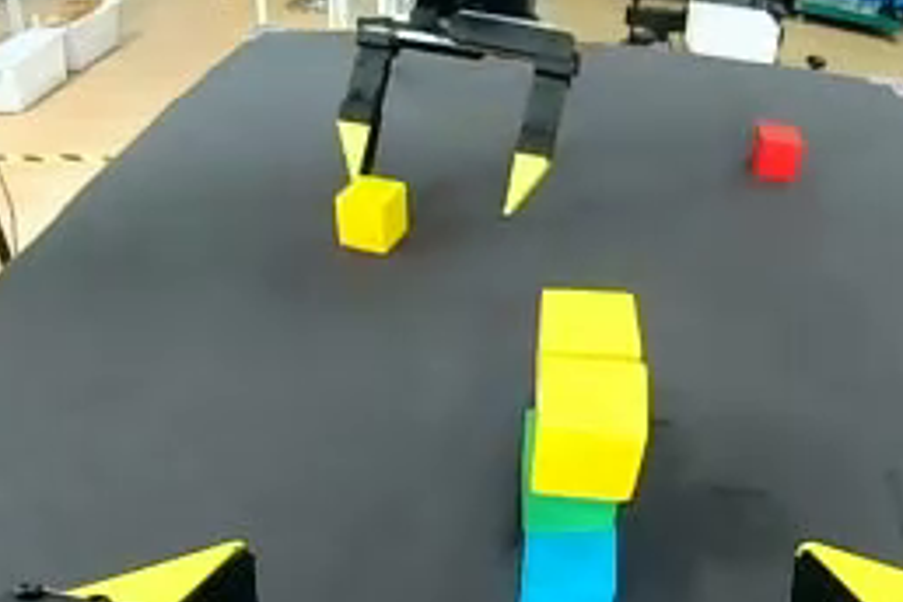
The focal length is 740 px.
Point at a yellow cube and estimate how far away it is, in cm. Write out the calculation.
Position in the image: (593, 411)
Edges: (584, 499), (596, 360)
Apparent size = √((596 - 584)² + (499 - 360)²) = 140 px
Real size ≈ 4.1 cm
Depth = focal length · real size / apparent size = 740 · 4.1 / 140 = 21.7 cm
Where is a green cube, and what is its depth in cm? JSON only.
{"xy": [540, 512], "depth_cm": 23.4}
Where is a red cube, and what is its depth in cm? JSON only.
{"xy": [775, 138], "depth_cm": 49.5}
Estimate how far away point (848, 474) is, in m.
0.30
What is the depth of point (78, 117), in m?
2.29
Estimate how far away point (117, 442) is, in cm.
28.3
